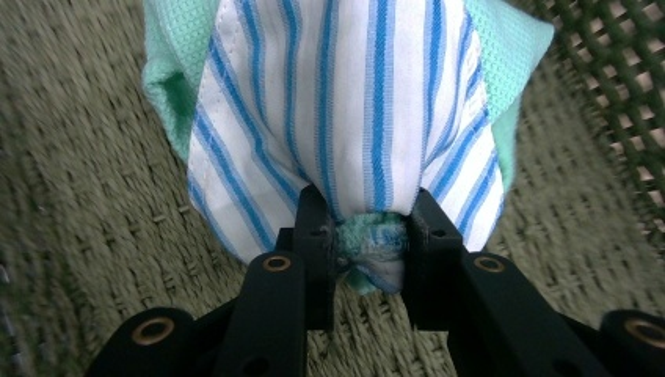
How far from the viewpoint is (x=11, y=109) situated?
14.7 centimetres

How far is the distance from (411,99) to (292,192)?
4.4 cm

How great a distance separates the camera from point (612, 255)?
6.59 inches

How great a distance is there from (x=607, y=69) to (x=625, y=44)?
1.3cm

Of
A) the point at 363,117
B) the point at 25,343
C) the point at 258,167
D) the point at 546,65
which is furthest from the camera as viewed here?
the point at 546,65

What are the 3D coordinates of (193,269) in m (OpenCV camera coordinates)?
(-0.060, 0.035, 0.147)

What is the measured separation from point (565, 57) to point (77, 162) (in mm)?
238

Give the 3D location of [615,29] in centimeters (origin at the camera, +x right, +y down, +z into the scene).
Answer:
(12.3, -6.9, 14.7)

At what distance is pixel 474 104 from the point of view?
98mm

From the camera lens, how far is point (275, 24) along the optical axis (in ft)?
0.291

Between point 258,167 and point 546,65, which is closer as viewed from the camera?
point 258,167

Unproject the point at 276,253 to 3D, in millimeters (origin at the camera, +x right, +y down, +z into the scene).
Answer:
(-12, 14, 75)

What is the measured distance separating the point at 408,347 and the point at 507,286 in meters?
0.102

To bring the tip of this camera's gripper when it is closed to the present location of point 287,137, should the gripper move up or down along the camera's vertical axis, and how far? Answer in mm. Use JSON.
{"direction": "up", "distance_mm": 21}

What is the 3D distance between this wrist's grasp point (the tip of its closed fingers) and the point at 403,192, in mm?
32

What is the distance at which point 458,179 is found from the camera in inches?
3.83

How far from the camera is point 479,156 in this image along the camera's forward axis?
0.098m

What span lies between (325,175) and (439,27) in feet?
0.147

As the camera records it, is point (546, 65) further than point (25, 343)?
Yes

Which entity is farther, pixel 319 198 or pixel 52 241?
pixel 52 241

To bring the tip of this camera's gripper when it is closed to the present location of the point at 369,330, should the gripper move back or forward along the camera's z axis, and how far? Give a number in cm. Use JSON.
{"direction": "forward", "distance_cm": 3.8}

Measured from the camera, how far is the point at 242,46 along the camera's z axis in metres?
0.095

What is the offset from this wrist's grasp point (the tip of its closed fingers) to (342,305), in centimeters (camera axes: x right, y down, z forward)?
(-0.5, 4.4, 3.8)

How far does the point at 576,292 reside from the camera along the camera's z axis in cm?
16.3

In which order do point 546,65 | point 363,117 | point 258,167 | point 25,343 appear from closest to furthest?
point 363,117
point 258,167
point 25,343
point 546,65

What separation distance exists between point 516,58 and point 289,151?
0.252ft

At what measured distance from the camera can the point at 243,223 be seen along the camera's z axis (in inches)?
4.12
